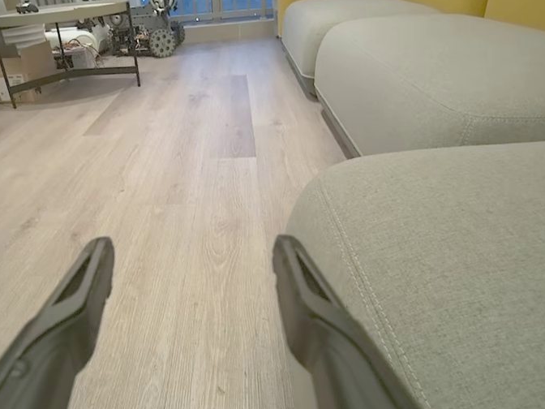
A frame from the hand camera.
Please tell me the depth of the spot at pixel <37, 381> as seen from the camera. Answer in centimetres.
7.2cm.

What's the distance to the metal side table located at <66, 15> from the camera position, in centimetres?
180.3cm.

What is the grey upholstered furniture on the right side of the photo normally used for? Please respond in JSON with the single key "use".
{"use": "sitting"}

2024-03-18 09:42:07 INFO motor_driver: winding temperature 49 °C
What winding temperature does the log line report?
49 °C

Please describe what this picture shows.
The picture shows an indoor room with a light wood-patterned floor, grey upholstered seating along the right, a table and a wheeled machine in the background, and two gripper fingers in the foreground.

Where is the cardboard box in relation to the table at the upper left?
The cardboard box is under the table.

